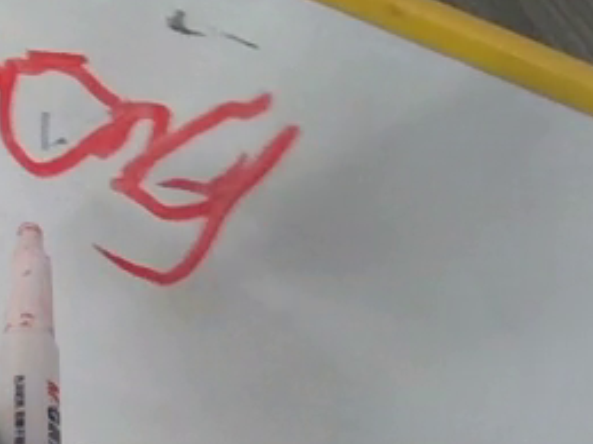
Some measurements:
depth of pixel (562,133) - 17.6 cm.
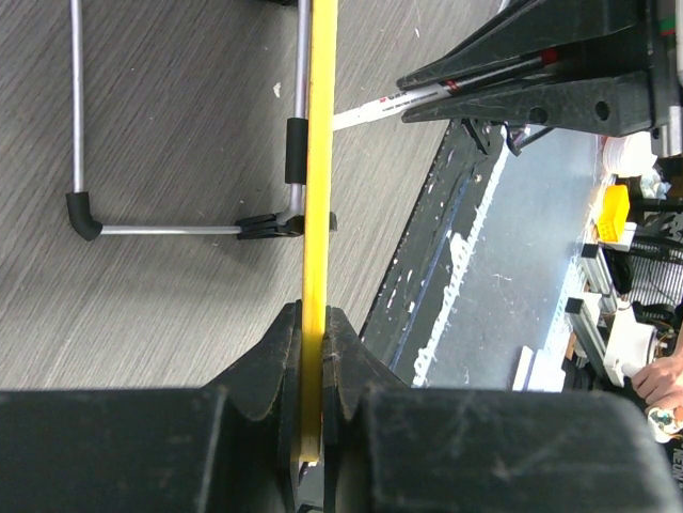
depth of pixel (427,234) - 48.3 cm.
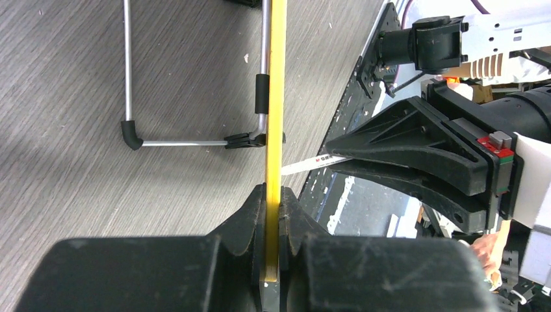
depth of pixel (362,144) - 23.0 cm.
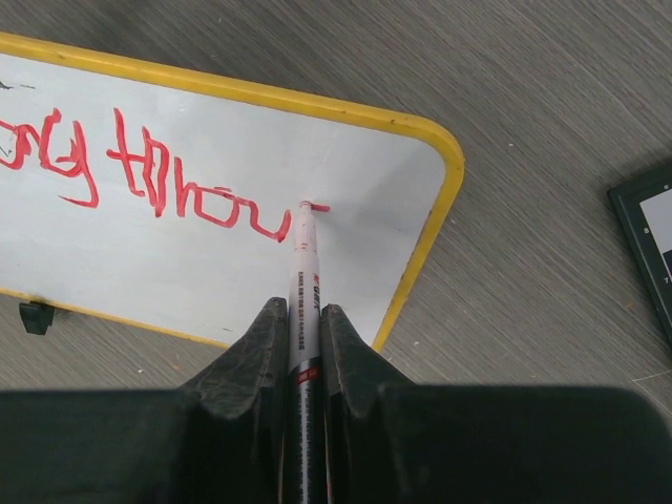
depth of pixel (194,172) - 17.7 cm.
